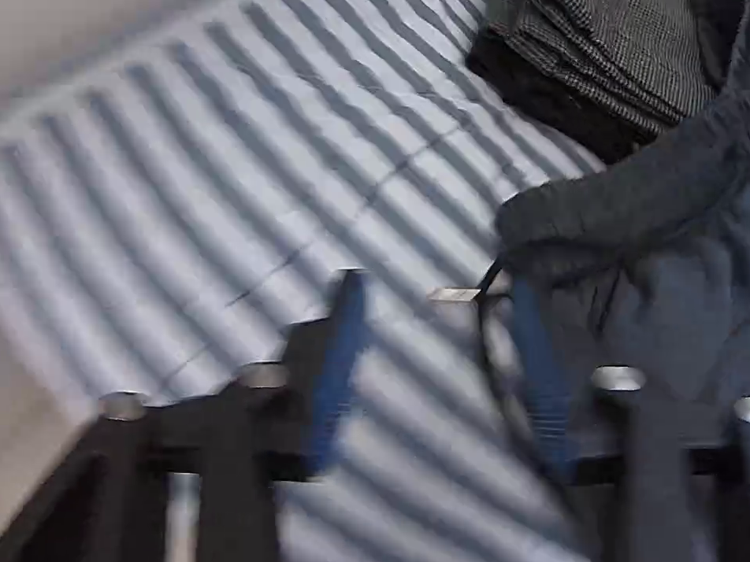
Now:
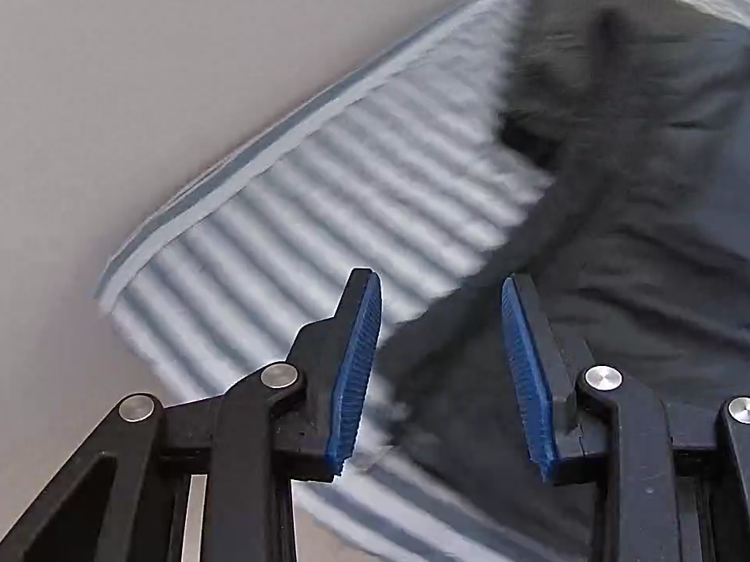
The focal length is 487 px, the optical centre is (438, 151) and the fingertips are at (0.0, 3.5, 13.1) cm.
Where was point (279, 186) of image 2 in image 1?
[191, 68]
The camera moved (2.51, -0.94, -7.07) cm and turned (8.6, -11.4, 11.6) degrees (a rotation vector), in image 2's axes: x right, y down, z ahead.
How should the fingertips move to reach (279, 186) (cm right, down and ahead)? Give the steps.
Match in image 1: (191, 68)
Lens distortion: too large to triangulate
Estimated depth ~ 28.5 cm
Right of the camera ~ -9.7 cm
Down from the camera ~ 2.1 cm
From the fingertips = (right, down, depth) - fingertips = (-9.7, 2.1, 28.5) - (0.0, 3.5, 13.1) = (-9.7, -1.4, 15.4) cm
Would the fingertips close on that exact spot? no
